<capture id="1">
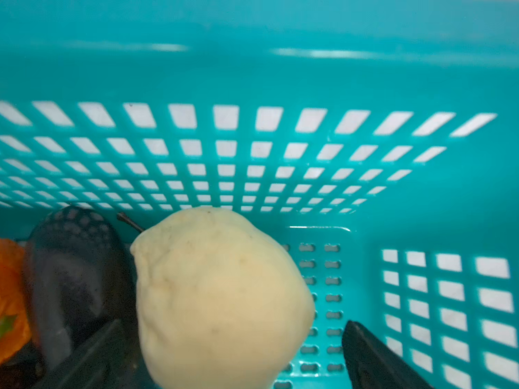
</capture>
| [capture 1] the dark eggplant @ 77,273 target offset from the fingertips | 6.6 cm to the left, 1.8 cm up, 1.6 cm forward |
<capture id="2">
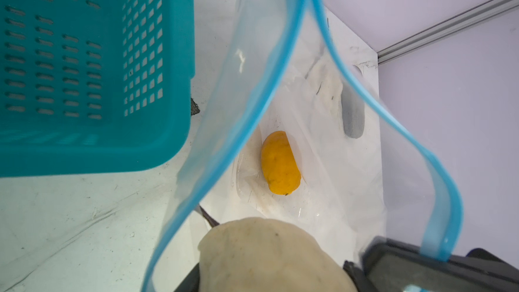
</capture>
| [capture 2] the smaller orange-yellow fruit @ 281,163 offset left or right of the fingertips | 0.8 cm to the right |
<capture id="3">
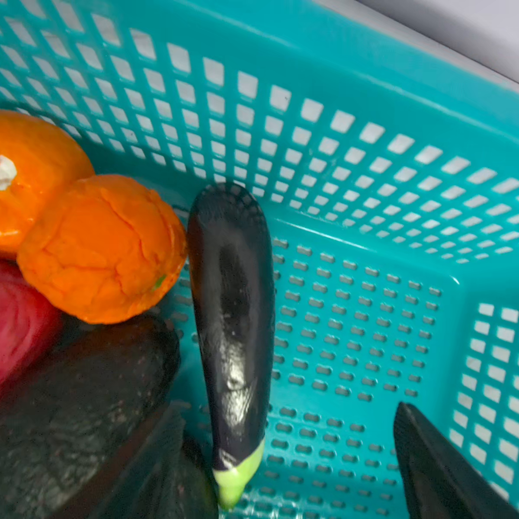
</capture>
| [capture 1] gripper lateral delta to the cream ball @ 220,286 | 0.4 cm to the left |
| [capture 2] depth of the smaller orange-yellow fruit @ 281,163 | 26.7 cm |
